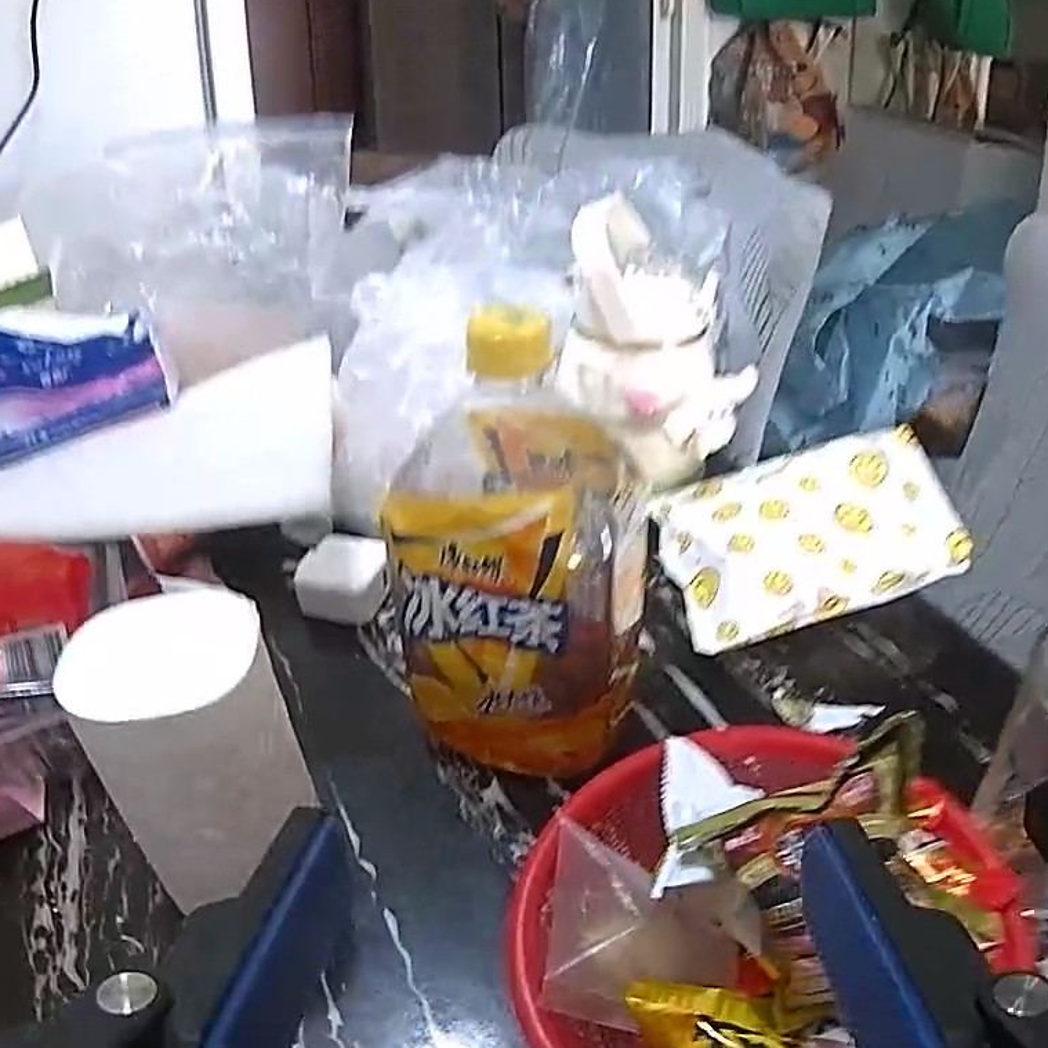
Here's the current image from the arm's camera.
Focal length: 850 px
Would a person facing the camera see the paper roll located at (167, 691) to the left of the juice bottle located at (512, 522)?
no
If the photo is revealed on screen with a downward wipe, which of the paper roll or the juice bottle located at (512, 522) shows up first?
the juice bottle
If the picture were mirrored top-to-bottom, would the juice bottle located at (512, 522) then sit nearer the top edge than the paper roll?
no
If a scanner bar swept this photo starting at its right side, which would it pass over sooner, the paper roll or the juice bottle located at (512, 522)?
the juice bottle
